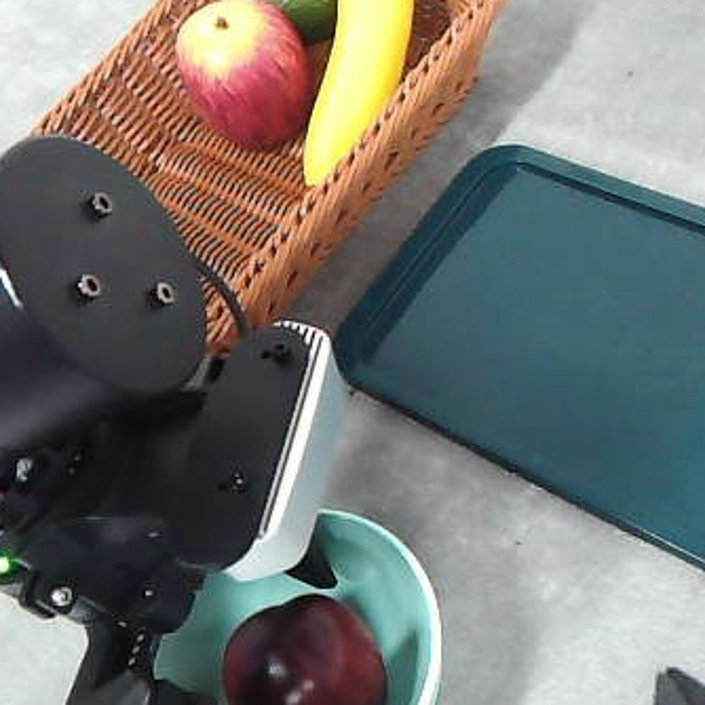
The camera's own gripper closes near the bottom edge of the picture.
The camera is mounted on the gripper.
Sideways distance, fingertips to the dark tray located at <668, 359>? (in centimetres) -> right: 12.3 cm
What is the projected distance from the fingertips to the dark tray located at <668, 359> along the approach direction? (in centimetres) -> roughly 32.0 cm
